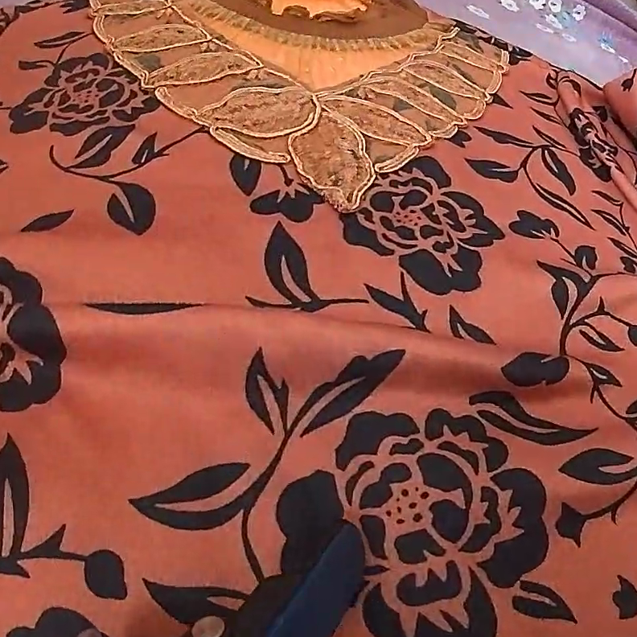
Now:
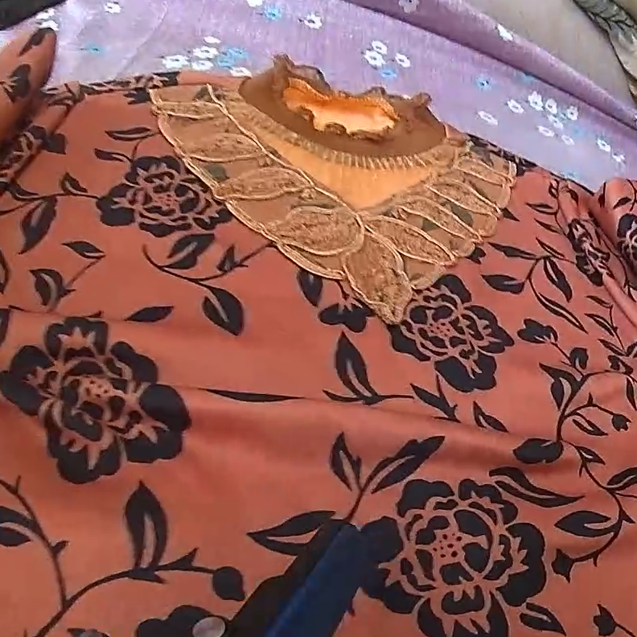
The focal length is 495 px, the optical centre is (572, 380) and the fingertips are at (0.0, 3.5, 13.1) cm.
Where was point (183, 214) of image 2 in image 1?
[102, 108]
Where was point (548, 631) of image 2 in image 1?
[553, 619]
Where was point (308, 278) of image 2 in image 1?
[243, 163]
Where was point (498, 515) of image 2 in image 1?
[480, 459]
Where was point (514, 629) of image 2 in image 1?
[504, 620]
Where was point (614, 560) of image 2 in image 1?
out of view
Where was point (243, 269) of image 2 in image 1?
[162, 159]
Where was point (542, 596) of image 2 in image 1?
[543, 570]
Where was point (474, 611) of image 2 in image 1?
[447, 599]
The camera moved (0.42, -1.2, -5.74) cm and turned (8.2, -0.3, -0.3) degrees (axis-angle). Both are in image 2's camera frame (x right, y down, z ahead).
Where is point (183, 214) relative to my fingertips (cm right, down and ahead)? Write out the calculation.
In image 1: (102, 108)
Lens distortion: too large to triangulate
Depth by eye ~ 17.6 cm
Right of the camera ~ -19.1 cm
Down from the camera ~ -8.1 cm
From the fingertips = (right, down, depth) - fingertips = (-19.1, -8.1, 17.6) - (0.0, 3.5, 13.1) = (-19.1, -11.6, 4.5) cm
Between the fingers? no
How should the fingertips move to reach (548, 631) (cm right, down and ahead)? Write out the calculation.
In image 1: (553, 619)
Lens distortion: too large to triangulate
Depth by eye ~ 17.7 cm
Right of the camera ~ -0.9 cm
Down from the camera ~ 9.9 cm
From the fingertips = (right, down, depth) - fingertips = (-0.9, 9.9, 17.7) - (0.0, 3.5, 13.1) = (-0.9, 6.4, 4.6) cm
Between the fingers? no
